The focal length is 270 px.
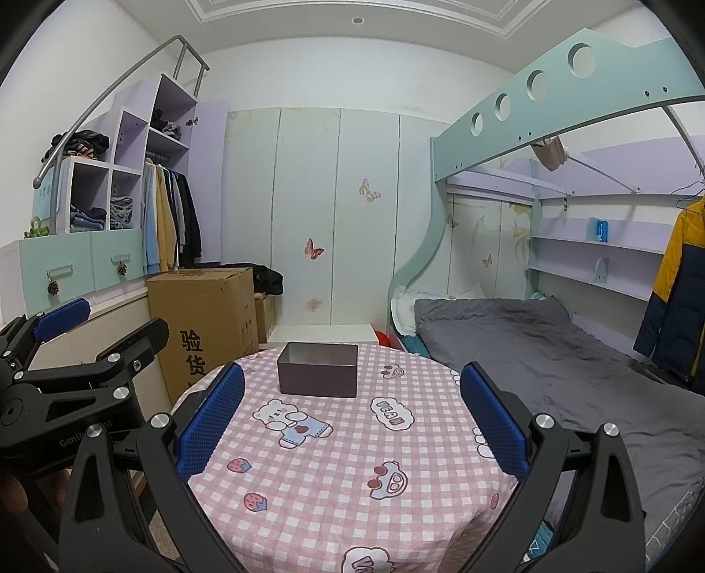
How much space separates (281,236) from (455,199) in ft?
3.845

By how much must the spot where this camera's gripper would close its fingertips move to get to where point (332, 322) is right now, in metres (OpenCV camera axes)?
(-0.121, 0.195, 1.657)

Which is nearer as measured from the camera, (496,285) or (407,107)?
(407,107)

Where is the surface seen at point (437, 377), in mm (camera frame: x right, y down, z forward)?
(180, 187, 527)

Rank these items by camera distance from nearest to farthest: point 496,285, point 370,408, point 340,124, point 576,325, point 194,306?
point 370,408 < point 194,306 < point 576,325 < point 340,124 < point 496,285

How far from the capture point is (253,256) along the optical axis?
5.441 ft

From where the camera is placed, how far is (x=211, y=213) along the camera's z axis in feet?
4.956

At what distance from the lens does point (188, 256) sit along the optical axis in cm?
139.1

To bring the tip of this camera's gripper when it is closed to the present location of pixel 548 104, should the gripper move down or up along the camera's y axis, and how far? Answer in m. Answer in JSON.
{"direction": "up", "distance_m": 0.605}

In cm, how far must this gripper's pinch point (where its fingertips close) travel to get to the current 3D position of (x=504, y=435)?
7.9

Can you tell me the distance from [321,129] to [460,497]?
72.64 inches

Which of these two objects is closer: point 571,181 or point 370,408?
point 370,408

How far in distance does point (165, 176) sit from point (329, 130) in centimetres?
103.9

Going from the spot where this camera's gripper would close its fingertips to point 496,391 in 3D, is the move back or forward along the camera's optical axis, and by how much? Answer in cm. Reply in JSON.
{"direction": "back", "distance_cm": 4.6}

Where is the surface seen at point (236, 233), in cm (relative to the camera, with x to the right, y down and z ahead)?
(-73.2, -34.4, 162.0)

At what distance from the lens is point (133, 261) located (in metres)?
0.966

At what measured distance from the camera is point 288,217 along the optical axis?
163.4 cm

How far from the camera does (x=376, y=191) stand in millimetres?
1643

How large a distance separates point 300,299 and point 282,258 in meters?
0.283

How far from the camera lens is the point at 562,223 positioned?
1.427 m

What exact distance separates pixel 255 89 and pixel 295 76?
0.294m

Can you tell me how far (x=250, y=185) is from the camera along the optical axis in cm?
156.8

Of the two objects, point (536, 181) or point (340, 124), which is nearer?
point (536, 181)

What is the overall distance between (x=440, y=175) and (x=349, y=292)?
939 mm

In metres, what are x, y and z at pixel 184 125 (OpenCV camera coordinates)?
(-1.120, -1.092, 1.341)

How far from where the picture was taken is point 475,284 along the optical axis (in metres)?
1.798

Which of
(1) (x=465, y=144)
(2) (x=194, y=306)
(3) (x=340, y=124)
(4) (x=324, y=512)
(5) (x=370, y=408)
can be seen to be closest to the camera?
(4) (x=324, y=512)
